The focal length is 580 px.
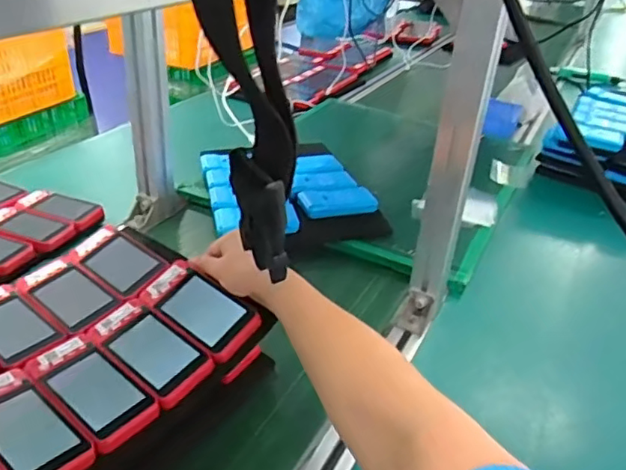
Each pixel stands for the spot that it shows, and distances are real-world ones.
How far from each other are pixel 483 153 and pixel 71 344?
0.916 m

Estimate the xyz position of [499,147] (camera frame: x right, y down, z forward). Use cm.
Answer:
(39.5, -18.7, 122.6)

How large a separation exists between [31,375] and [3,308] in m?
0.106

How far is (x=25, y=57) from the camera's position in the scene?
1.855 meters

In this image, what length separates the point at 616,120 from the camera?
114.4 centimetres

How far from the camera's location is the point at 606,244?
3.591 feet

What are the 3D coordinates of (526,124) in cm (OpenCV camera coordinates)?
(51.6, -26.6, 139.4)

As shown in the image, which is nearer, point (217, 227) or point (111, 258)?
point (111, 258)

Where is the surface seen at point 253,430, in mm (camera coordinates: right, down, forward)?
(-61, 201, 593)

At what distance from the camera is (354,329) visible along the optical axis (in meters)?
0.451

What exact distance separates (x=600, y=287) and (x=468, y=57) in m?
0.552

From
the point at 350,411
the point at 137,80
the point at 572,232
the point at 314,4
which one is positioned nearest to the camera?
the point at 350,411

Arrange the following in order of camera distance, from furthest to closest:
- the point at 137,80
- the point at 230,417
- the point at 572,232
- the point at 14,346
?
the point at 572,232
the point at 137,80
the point at 230,417
the point at 14,346

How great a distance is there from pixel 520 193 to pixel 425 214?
464mm

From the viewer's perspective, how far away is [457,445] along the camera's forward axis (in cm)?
34.1

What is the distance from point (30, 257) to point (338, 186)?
469 mm

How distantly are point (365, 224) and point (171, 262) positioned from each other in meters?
0.355

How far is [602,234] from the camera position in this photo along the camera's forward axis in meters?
1.079

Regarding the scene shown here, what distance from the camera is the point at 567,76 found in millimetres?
1792

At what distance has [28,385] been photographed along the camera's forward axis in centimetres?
50.3

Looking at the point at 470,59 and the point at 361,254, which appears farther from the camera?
the point at 361,254

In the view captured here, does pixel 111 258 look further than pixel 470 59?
Yes

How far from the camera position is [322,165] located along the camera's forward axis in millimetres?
1031
